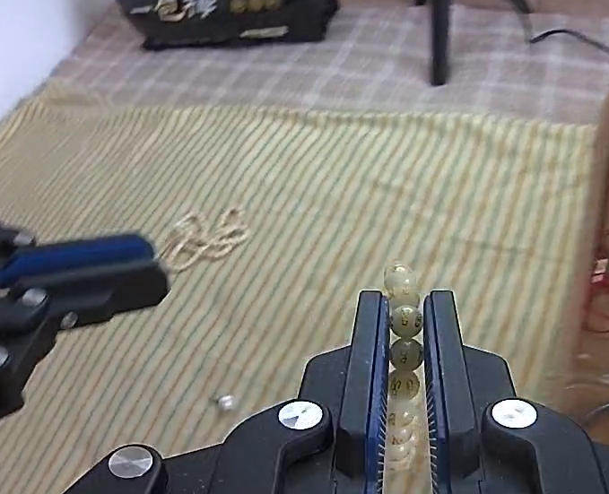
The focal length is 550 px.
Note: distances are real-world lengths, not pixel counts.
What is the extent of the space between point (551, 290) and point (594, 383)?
6.1 cm

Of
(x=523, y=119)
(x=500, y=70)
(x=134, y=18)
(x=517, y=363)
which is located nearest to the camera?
(x=517, y=363)

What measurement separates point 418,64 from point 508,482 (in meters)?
0.420

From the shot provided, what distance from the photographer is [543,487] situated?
64mm

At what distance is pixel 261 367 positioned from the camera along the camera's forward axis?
310 millimetres

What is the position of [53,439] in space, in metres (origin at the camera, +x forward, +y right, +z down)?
(0.320, -0.166, 0.128)

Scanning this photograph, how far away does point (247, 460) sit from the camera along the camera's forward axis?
7.6cm

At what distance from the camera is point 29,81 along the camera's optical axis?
60.7 cm

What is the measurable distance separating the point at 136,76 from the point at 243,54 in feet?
0.407

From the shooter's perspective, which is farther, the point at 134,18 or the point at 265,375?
the point at 134,18

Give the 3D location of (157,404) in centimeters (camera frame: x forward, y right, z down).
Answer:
(31.6, -9.0, 9.5)

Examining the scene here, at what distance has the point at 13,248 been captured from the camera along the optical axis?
17.7cm

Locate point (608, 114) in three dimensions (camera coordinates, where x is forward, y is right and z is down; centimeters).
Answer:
(26.6, 16.7, -7.1)

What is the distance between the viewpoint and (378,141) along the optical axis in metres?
0.392

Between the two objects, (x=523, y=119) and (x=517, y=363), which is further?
(x=523, y=119)

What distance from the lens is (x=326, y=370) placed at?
3.91 inches

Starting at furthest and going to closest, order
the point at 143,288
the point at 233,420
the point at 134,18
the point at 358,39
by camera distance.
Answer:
the point at 134,18 > the point at 358,39 > the point at 233,420 > the point at 143,288

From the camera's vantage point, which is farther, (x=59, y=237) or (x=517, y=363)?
(x=59, y=237)

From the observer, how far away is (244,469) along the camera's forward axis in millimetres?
75

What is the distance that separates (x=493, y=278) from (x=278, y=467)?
24.9 cm

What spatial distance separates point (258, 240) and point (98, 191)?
0.171 metres

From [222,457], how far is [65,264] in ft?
0.394

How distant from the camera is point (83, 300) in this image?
6.53 inches
